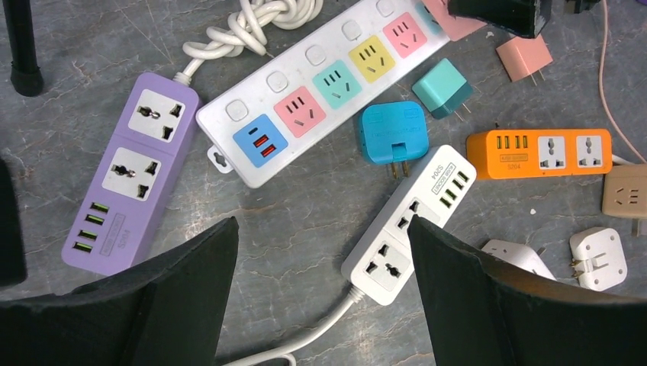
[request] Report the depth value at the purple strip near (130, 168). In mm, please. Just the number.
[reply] 252
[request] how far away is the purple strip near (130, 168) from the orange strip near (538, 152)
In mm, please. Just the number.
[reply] 375
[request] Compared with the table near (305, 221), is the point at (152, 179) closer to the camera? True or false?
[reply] True
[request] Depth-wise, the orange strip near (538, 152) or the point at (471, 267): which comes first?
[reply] point at (471, 267)
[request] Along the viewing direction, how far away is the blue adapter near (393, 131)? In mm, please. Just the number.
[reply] 315
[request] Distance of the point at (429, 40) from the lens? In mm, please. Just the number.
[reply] 311
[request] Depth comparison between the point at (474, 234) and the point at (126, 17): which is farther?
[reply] point at (474, 234)
